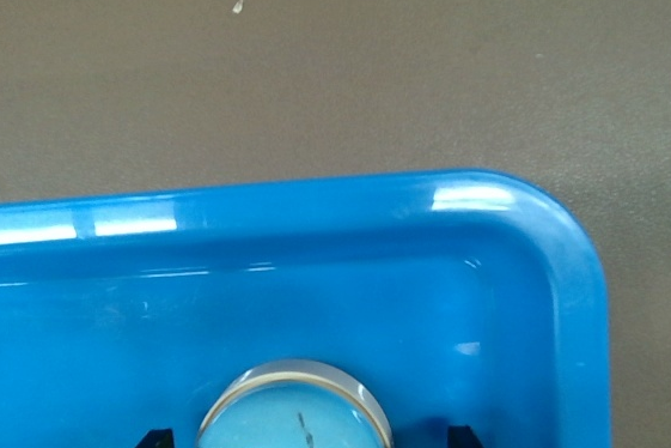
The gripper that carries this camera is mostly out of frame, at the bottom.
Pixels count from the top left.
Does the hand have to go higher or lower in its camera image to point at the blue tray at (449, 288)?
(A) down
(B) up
(B) up
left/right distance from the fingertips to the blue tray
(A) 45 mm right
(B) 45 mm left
(A) 45 mm right
